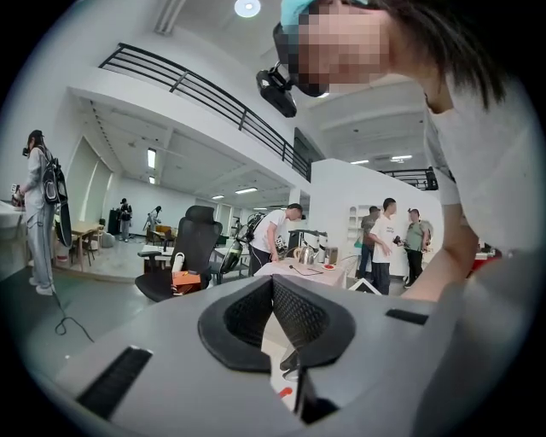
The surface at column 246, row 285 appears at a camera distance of 88 millimetres.
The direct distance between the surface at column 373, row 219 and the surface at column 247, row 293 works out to 4705 millimetres.
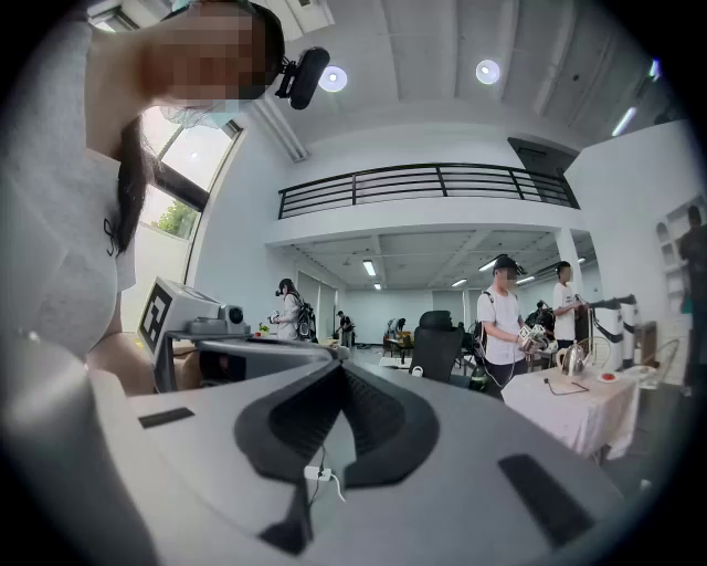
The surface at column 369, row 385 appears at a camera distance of 83 millimetres.
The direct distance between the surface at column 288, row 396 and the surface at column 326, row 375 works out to 33 millimetres.
